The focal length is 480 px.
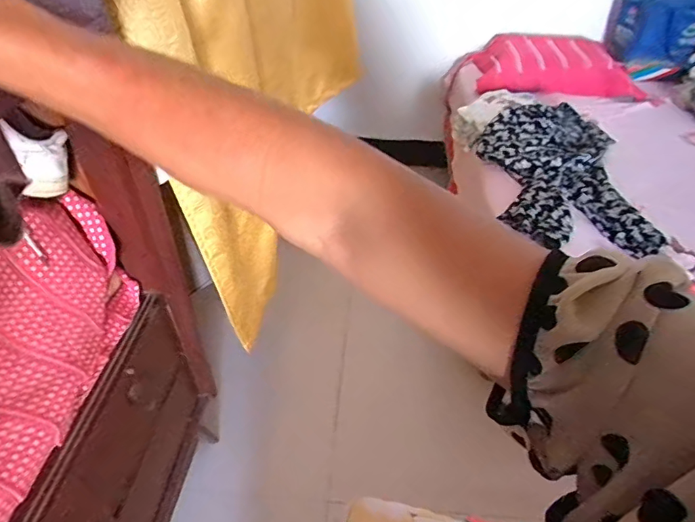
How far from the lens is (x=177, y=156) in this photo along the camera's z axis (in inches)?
10.03

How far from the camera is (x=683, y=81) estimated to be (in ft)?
5.761

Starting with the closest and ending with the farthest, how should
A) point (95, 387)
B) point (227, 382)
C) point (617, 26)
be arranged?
point (95, 387) → point (227, 382) → point (617, 26)

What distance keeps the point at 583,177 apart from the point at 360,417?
839 millimetres

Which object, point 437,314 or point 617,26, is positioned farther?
point 617,26

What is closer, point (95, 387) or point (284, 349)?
point (95, 387)

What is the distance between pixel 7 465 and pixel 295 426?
773 millimetres

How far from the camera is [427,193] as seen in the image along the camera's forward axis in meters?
0.255

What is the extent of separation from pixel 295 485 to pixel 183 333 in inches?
21.14

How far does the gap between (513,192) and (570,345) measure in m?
1.104

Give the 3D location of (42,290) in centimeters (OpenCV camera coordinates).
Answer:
(-41.4, 4.0, 64.8)

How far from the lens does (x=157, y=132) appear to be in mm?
255

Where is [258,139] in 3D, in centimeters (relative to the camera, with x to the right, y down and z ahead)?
(-4.5, -6.2, 24.3)

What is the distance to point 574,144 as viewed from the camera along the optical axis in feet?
4.350

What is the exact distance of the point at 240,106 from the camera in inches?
9.87

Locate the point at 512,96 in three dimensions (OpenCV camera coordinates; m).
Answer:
(0.542, -0.540, 1.572)

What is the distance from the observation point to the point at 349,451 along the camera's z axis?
48.92 inches

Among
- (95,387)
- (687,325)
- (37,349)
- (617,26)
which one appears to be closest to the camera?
(687,325)

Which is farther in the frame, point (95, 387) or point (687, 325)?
point (95, 387)

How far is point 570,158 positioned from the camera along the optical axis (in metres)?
1.254

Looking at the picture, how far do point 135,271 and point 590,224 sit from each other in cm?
94.7

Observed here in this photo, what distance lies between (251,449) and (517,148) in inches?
41.32

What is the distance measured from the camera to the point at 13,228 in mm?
360
